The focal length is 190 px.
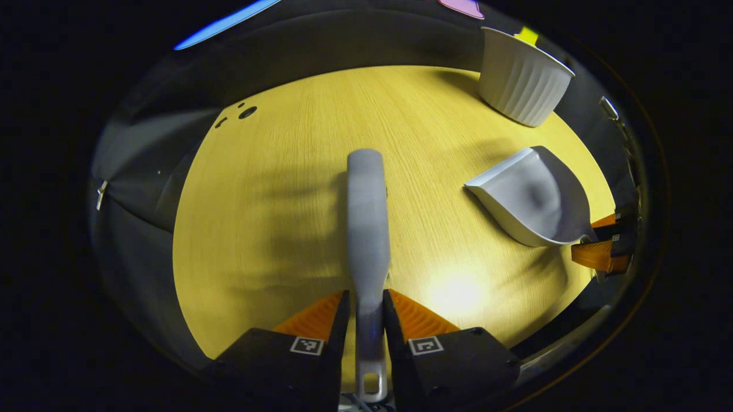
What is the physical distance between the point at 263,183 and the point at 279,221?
0.250 feet

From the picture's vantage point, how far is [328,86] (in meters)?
0.334

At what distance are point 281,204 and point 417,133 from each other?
226 mm

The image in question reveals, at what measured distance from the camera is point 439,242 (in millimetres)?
191

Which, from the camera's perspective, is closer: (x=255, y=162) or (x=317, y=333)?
(x=317, y=333)

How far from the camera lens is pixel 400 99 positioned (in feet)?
0.963

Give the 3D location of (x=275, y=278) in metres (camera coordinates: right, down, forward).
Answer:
(-0.109, 0.098, 0.186)

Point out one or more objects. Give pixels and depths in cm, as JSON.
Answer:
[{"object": "broom", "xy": [368, 218], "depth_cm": 13.9}]

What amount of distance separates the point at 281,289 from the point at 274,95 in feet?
1.589

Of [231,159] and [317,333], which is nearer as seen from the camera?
[317,333]

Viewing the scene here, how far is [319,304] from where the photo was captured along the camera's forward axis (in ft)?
0.370

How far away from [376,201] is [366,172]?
0.031 meters

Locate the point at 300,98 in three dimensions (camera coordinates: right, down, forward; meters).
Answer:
(-0.142, -0.268, 0.324)

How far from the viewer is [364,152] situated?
0.164 m

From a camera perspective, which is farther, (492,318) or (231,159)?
(231,159)

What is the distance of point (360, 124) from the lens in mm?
271

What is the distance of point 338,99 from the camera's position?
30.8 cm

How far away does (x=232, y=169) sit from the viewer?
0.261 m
